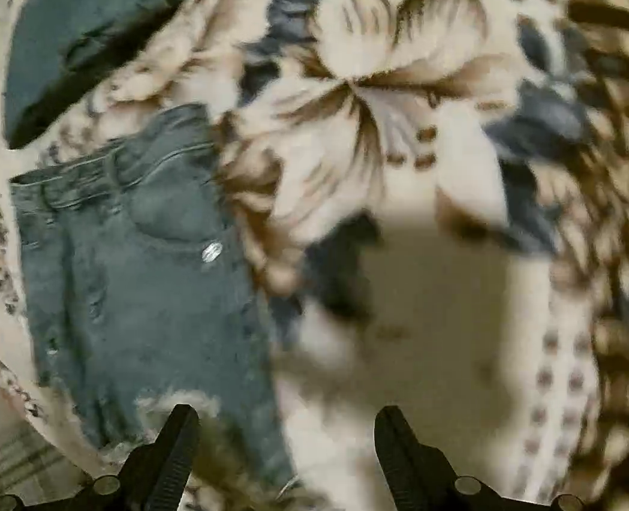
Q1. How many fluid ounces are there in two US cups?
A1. Two US cups hold 16 US fluid ounces.

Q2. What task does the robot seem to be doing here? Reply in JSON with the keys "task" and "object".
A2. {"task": "handling or folding clothing", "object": "denim garment"}

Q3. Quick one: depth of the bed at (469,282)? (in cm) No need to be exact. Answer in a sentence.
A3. That's 14 cm.

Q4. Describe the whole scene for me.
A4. A blue-green denim garment with a frayed hem lies on a cream fabric printed with large flowers and dark blue leaves. Part of another blue-green item shows in the top left corner. Two black gripper fingers reach in from the bottom edge.

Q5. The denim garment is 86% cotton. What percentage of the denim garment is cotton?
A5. The denim garment is 86% cotton.

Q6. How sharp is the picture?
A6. Rather soft and slightly blurry.

